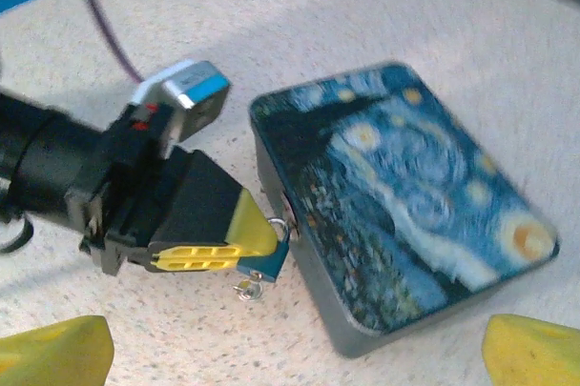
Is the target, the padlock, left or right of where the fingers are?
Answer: The padlock is positioned to the gripper's left.
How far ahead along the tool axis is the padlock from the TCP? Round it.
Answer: Moving straight along its axis, the tool tip reaches the level of the padlock after 11 cm.
